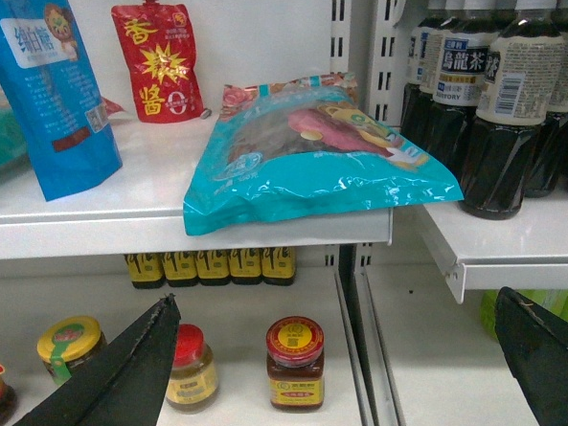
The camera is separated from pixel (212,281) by 0.716 m.
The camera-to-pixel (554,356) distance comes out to 0.077 m.
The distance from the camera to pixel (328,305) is 0.674 m.
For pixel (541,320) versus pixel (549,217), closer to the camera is pixel (541,320).
